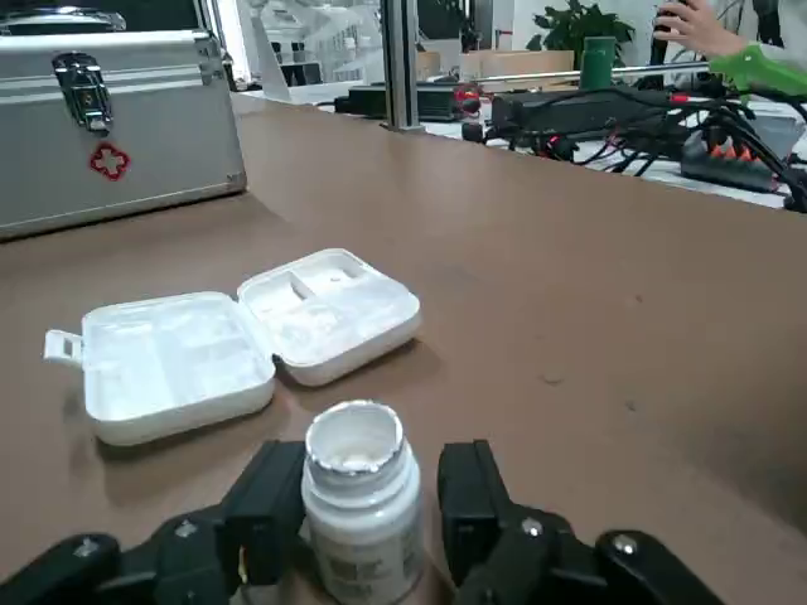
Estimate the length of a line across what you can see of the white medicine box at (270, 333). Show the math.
Real size ≈ 15.3 cm
Endpoints: (85, 385), (413, 294)
Size in pixels = sqrt((413 - 85)^2 + (385 - 294)^2) = 340 px
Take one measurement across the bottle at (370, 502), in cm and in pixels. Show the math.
Real size ≈ 3.1 cm
Endpoints: (305, 506), (420, 500)
Size in pixels = sqrt((420 - 305)^2 + (506 - 500)^2) = 115 px
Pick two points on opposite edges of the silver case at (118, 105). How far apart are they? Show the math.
Real size ≈ 15.9 cm
Endpoints: (116, 33), (123, 214)
Size in pixels = sqrt((123 - 116)^2 + (214 - 33)^2) = 181 px
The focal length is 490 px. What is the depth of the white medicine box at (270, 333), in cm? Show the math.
Distance = focal length * real size / size in pixels = 490 * 15.3 / 340 = 22.1 cm
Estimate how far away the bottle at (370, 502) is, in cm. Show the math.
Distance = focal length * real size / size in pixels = 490 * 3.1 / 115 = 13.2 cm
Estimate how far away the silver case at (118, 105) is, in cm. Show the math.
Distance = focal length * real size / size in pixels = 490 * 15.9 / 181 = 43.0 cm
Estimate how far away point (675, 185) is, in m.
0.481
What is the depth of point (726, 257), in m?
0.336
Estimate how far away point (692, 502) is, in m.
0.167
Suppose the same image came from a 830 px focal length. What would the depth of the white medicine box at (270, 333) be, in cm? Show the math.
Distance = focal length * real size / size in pixels = 830 * 15.3 / 340 = 37.4 cm
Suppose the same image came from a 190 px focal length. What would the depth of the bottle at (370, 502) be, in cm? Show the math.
Distance = focal length * real size / size in pixels = 190 * 3.1 / 115 = 5.1 cm
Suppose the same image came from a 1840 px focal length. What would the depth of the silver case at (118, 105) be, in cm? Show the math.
Distance = focal length * real size / size in pixels = 1840 * 15.9 / 181 = 161.6 cm
